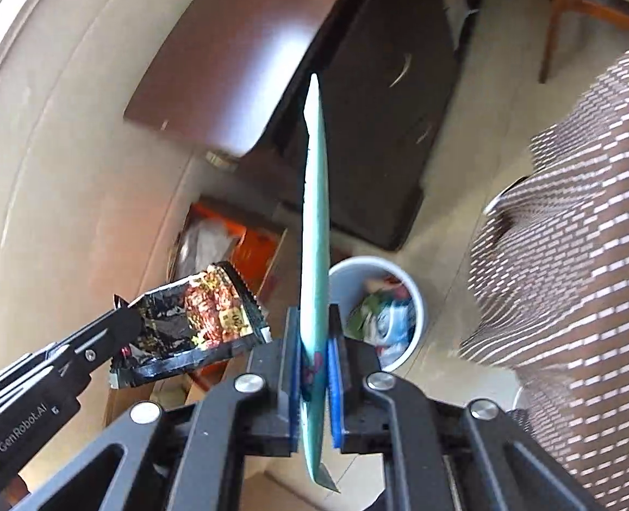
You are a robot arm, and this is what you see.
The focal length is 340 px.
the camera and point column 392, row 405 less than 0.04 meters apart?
No.
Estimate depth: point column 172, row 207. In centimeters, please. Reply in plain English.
Point column 172, row 207 lies at roughly 77.9 centimeters from the camera.
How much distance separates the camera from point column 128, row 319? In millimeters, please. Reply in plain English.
Relative to the camera, point column 128, row 319 sits at a depth of 157 millimeters.
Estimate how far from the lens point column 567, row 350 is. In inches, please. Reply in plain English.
The estimated depth of point column 567, row 350 from the camera is 5.9 inches.
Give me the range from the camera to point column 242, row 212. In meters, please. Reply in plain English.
From where the picture was taken, point column 242, row 212 is about 0.830 meters away.
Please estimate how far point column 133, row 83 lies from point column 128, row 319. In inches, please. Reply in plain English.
As the crow flies, point column 133, row 83 to point column 128, row 319 is 24.5 inches.
